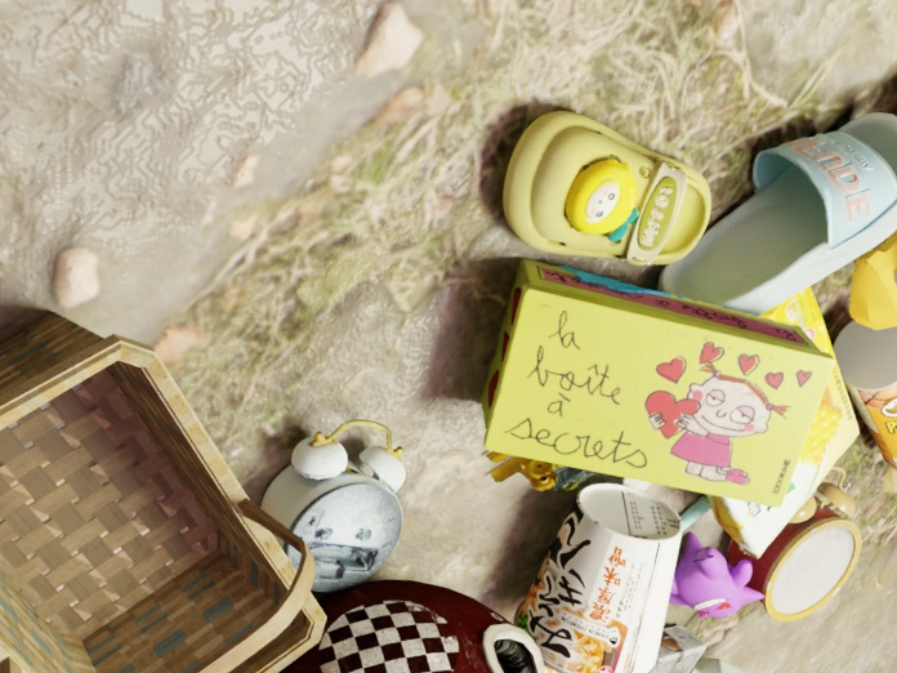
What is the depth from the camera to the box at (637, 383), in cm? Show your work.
Opposite edges: (494, 351), (807, 436)
Physical size parallel to the image plane ≈ 22.5 cm
Size in pixels = √((807 − 494)² + (436 − 351)²) = 324 px
Focal length ≈ 1180 px
Distance from the camera = focal length × physical size ÷ size in pixels = 1180 × 22.5 ÷ 324 = 81.9 cm
